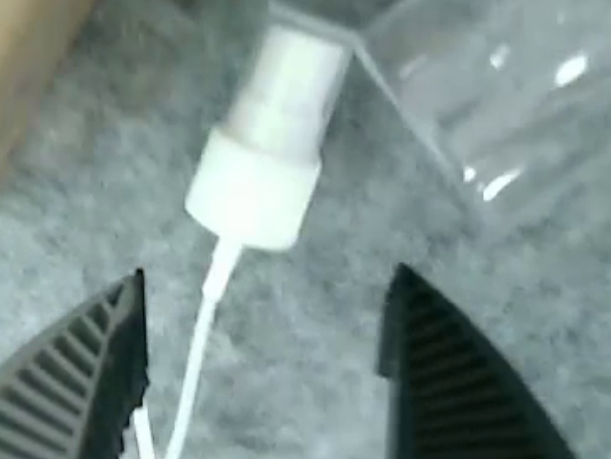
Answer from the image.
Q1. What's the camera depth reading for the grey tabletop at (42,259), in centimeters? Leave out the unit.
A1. 16.0

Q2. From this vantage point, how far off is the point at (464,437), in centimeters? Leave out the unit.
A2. 9.6

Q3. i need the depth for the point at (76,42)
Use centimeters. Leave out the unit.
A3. 14.2

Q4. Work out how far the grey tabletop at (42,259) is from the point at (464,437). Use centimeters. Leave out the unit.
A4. 10.2

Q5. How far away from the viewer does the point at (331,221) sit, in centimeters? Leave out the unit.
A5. 16.0

